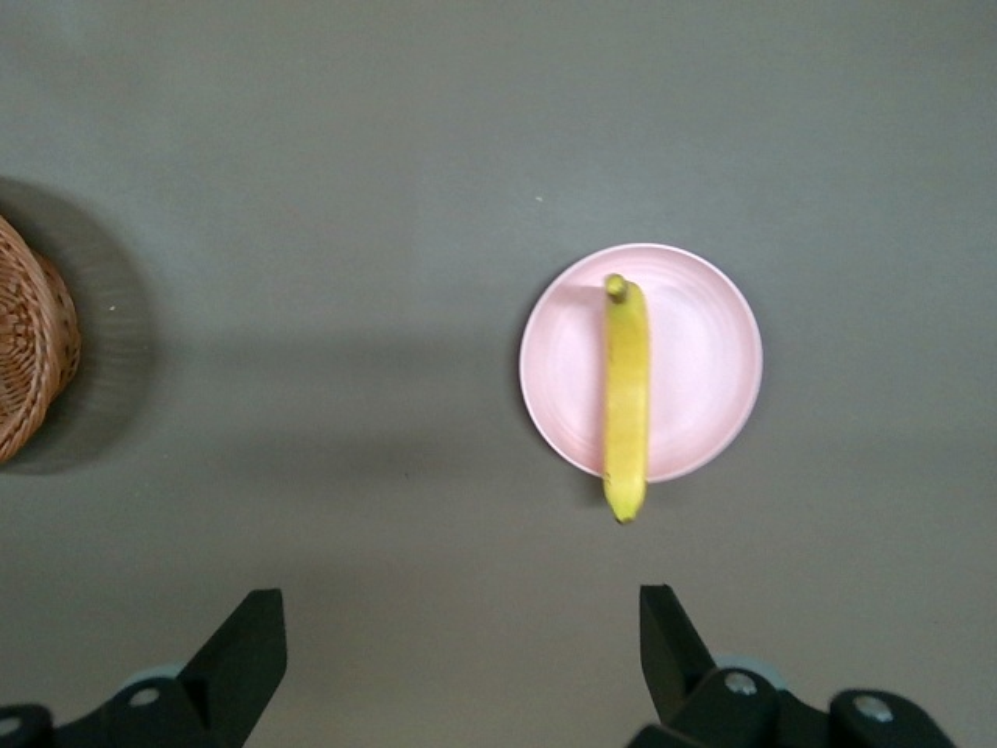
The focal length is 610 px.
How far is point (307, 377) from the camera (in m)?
0.519
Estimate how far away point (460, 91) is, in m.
0.484
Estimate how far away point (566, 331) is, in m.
0.502
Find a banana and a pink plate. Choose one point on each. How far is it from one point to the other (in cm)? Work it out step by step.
Banana: at (627, 398), depth ≈ 49.8 cm
Pink plate: at (708, 349), depth ≈ 50.5 cm
Gap across the image ≈ 8.0 cm
Depth gap = 50.5 - 49.8 = 0.7 cm
Distance = √(gap across the image² + depth gap²) = √(8.0² + 0.7²) = 8.0 cm
